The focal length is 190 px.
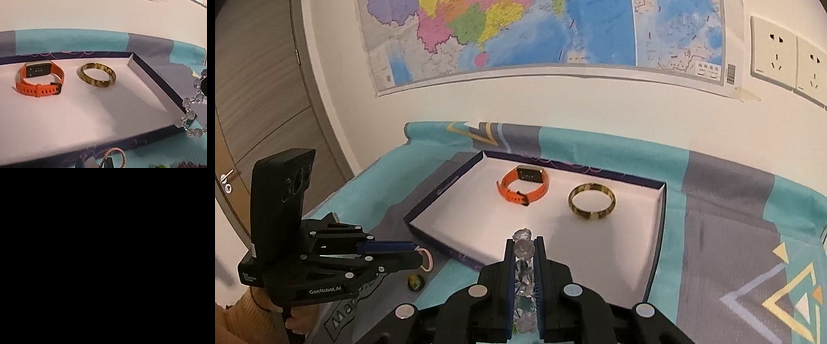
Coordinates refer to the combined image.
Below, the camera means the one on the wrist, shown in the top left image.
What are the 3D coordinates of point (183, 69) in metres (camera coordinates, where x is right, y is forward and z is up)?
(0.210, 0.461, 0.043)

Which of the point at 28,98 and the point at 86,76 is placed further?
the point at 86,76

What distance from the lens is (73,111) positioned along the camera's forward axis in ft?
0.791

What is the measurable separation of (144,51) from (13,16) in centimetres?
32.6

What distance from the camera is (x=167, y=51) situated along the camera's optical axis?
0.529 metres

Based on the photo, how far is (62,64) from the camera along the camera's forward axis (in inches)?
12.34

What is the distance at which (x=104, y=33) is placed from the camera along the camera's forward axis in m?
0.412

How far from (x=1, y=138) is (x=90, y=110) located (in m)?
0.122

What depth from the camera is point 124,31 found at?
44.6 cm

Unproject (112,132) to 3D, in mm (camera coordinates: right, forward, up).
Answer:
(12, 229, -59)

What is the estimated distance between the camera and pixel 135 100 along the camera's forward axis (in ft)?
0.974

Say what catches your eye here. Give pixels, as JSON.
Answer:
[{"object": "pink braided cord bracelet", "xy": [124, 159]}]

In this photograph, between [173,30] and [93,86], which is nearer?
[93,86]

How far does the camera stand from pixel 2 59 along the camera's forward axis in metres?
0.259

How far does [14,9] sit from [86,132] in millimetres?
260

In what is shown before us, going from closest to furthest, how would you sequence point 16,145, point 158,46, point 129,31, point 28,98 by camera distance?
point 16,145 → point 28,98 → point 129,31 → point 158,46

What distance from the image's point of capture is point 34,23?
336 mm

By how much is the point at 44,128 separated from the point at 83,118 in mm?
52
